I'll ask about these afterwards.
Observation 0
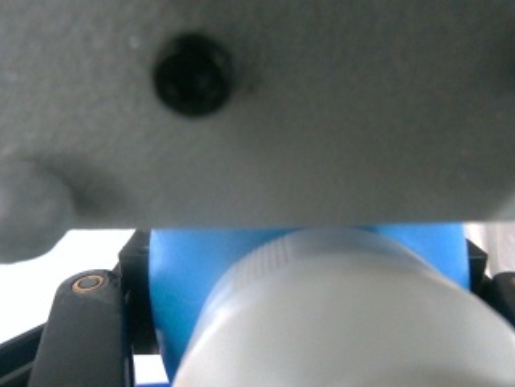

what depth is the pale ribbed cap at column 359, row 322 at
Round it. 0.05 m
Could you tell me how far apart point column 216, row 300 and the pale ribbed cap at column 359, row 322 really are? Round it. 0.03 m
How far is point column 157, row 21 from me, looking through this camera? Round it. 0.04 m
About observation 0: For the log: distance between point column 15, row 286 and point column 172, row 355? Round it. 0.30 m
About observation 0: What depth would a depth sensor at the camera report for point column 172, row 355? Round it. 0.08 m
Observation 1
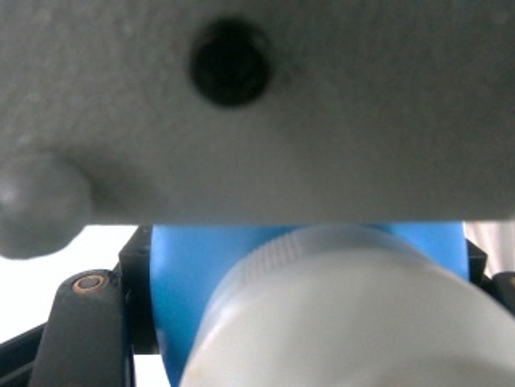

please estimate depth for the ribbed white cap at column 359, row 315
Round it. 0.05 m
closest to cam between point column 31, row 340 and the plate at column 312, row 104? the plate at column 312, row 104
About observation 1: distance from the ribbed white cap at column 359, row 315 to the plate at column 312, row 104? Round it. 0.03 m
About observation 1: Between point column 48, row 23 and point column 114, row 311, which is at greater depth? point column 114, row 311
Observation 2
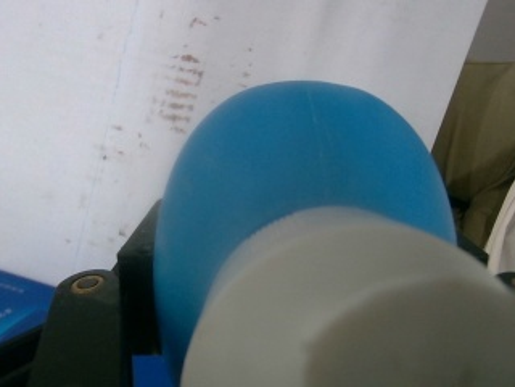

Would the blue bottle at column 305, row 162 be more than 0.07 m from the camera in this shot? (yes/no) yes
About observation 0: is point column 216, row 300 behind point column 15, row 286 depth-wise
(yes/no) no
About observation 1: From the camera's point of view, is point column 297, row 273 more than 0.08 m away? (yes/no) no
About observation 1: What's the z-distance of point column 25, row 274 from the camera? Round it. 0.31 m
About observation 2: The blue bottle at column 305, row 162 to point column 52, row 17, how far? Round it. 0.35 m
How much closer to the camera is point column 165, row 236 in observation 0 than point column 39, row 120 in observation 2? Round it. 0.26 m
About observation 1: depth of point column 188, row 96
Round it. 0.04 m
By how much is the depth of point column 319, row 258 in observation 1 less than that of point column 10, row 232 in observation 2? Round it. 0.29 m
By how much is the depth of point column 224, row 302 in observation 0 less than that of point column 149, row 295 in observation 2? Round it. 0.02 m
